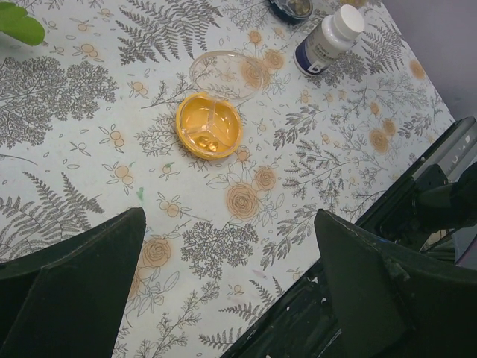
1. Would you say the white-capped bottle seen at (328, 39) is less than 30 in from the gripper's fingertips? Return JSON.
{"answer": true}
